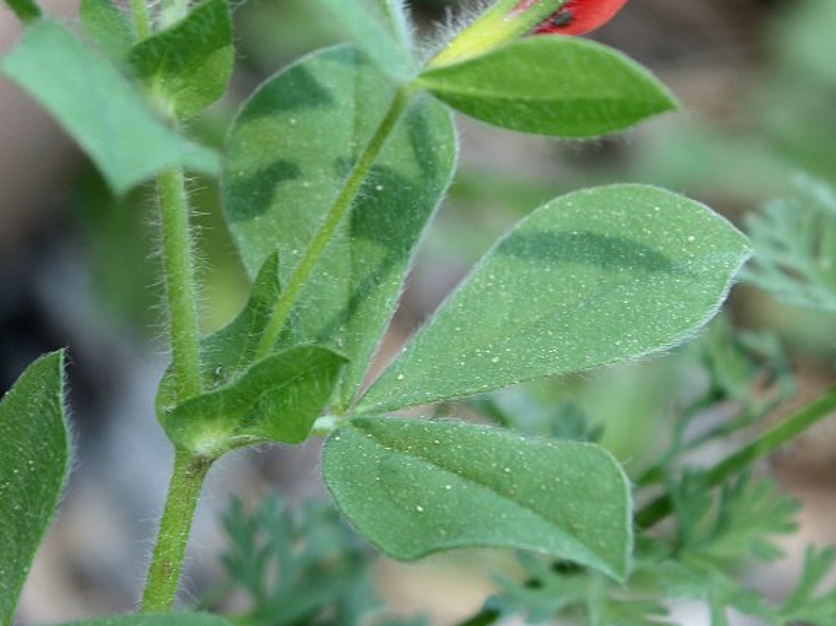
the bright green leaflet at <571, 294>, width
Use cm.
1.4 cm
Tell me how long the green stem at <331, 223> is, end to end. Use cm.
2.5 cm
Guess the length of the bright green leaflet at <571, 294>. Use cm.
3.5 cm
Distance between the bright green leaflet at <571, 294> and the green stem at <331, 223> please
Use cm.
2.6 cm
